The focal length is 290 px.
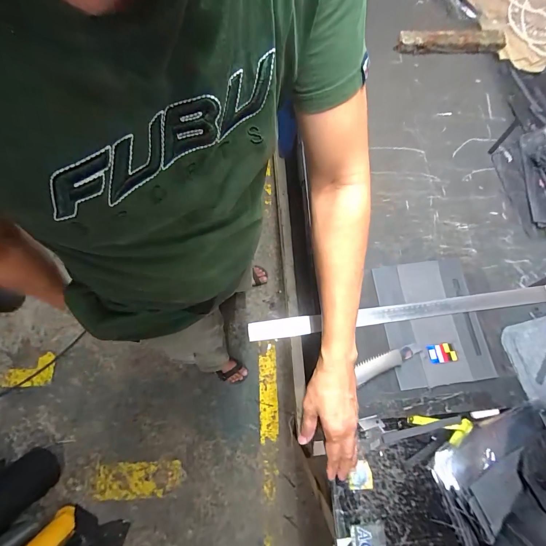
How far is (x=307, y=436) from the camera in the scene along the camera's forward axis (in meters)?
0.425

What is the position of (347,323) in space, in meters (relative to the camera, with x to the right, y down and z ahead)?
(0.101, 0.068, 0.392)

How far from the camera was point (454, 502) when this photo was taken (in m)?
0.448

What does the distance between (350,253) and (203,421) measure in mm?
1183

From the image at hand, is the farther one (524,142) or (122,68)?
(524,142)

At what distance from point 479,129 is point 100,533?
1907 millimetres

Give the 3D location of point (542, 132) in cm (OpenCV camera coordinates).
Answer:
(64.2, -33.4, 68.6)

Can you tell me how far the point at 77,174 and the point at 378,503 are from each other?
1.940 feet

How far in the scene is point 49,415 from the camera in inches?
49.73

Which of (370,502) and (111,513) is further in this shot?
(111,513)

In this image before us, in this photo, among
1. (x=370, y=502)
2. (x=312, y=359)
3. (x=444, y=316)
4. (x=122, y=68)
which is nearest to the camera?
(x=122, y=68)

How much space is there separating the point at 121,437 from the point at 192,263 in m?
1.300

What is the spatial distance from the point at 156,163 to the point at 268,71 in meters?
0.115

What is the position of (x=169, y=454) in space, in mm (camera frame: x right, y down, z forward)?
(-445, 776, 1236)

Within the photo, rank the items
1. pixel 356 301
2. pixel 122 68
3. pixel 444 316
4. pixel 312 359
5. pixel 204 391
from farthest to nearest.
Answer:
1. pixel 204 391
2. pixel 312 359
3. pixel 444 316
4. pixel 356 301
5. pixel 122 68

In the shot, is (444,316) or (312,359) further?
(312,359)

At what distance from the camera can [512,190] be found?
0.638m

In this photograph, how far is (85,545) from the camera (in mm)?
1160

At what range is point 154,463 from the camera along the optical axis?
1226 millimetres

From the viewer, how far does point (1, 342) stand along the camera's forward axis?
1.328 meters

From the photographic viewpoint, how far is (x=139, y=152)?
8.44 inches

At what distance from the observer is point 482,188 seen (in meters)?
0.641

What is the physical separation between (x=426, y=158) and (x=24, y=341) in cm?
178.2
